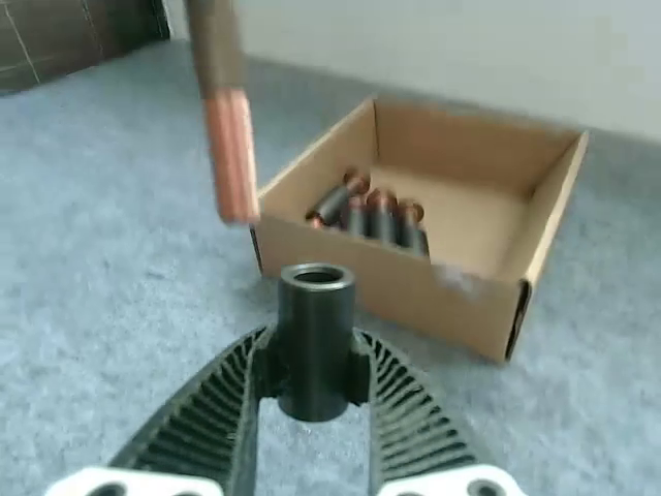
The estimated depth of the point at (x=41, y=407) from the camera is 8.8 in.
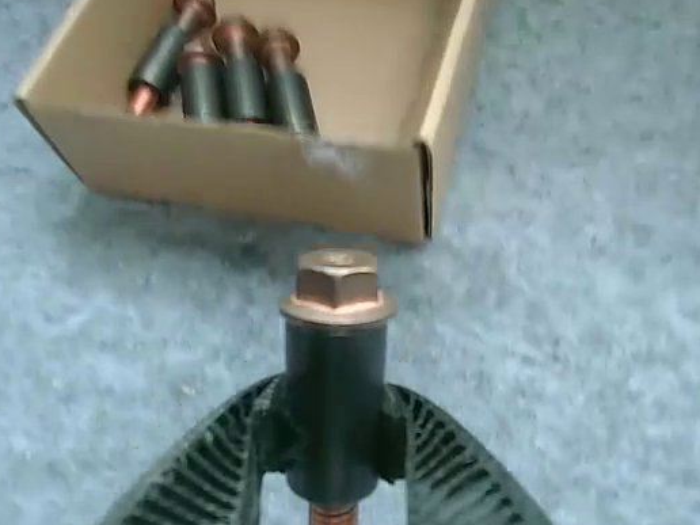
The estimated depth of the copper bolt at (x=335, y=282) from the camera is 3.9 in.
